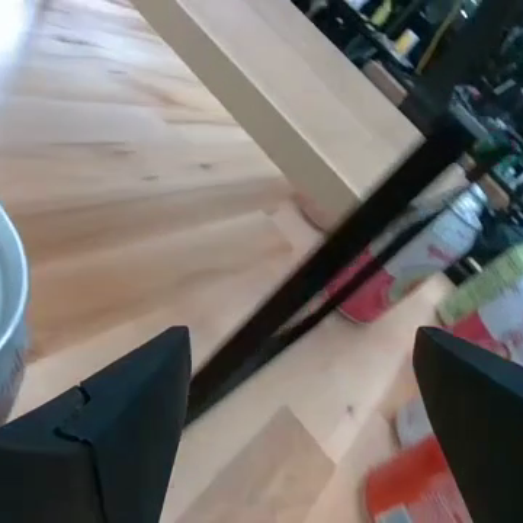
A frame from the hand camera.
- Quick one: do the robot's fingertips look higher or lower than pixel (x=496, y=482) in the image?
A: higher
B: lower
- A
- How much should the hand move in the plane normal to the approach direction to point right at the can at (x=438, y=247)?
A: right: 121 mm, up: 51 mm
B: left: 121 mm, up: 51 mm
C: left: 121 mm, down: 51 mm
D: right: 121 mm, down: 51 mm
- D
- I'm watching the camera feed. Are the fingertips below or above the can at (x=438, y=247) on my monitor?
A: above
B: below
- B
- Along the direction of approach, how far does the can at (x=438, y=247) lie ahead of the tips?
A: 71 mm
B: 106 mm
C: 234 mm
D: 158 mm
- C
